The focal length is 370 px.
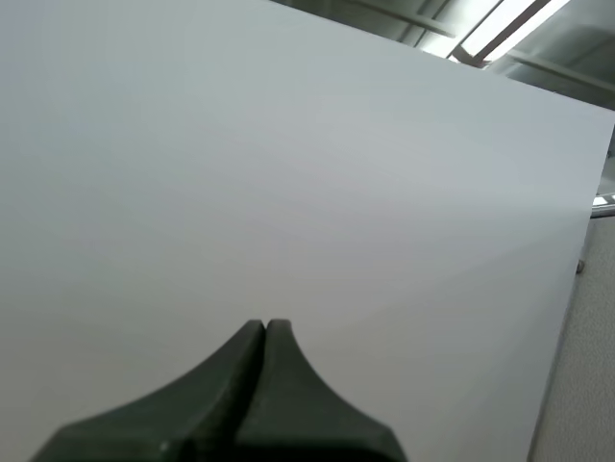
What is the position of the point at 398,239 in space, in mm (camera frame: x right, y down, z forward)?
(116, 6, 492)

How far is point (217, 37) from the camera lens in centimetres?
47.6

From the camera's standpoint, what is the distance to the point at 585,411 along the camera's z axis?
467mm

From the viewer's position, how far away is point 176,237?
45.6 cm

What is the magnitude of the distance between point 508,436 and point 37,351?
0.622m

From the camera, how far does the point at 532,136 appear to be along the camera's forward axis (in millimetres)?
519

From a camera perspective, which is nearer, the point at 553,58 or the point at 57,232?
the point at 57,232

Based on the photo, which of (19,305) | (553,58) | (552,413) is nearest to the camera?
(19,305)

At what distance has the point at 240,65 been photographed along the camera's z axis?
47.9cm

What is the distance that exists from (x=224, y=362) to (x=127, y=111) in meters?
0.461

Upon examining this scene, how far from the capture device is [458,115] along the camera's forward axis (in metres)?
0.505

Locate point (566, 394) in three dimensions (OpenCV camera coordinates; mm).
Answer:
(346, 215, 497)

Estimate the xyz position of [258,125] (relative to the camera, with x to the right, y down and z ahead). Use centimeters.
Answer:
(-6.5, -13.8, 47.1)

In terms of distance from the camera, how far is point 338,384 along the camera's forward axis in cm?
48.1

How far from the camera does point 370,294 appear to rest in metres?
0.486

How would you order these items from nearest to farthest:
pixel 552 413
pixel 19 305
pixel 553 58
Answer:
pixel 19 305
pixel 552 413
pixel 553 58

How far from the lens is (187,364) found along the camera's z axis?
459mm

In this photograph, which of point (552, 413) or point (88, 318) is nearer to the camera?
point (88, 318)

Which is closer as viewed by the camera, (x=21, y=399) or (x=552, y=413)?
(x=21, y=399)

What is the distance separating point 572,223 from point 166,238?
1.823 ft

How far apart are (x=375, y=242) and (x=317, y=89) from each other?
215 mm

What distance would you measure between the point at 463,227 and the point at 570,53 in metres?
2.452

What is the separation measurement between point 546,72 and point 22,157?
2.912m
